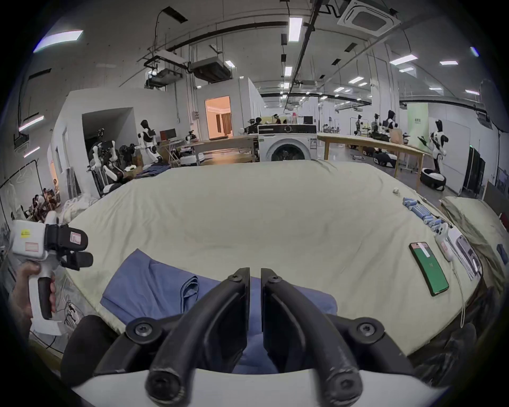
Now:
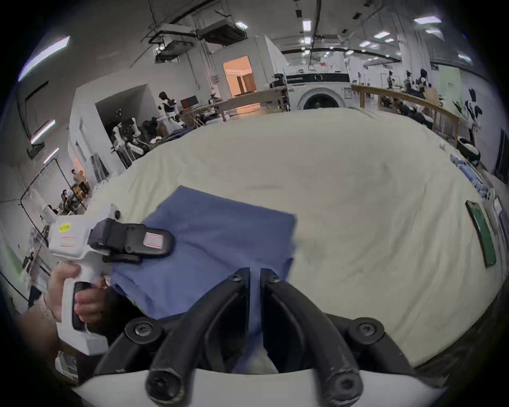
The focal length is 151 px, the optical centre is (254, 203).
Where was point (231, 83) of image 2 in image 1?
[210, 120]
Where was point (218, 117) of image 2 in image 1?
[192, 154]
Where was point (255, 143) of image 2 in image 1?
[221, 200]
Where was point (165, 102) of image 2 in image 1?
[146, 131]
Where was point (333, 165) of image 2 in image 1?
[281, 227]
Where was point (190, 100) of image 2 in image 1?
[169, 133]
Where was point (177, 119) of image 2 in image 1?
[154, 150]
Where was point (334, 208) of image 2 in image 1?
[275, 267]
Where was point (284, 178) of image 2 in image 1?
[240, 239]
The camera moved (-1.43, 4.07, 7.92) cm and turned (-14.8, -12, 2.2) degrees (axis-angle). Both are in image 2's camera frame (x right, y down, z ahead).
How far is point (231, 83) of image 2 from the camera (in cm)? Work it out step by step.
Same point in image 1: (210, 120)
Lens distortion: too large to triangulate
Depth ~ 496.9 cm
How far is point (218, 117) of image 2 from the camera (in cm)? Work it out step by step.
Same point in image 1: (192, 154)
Lens distortion: too large to triangulate
Depth ~ 362.9 cm
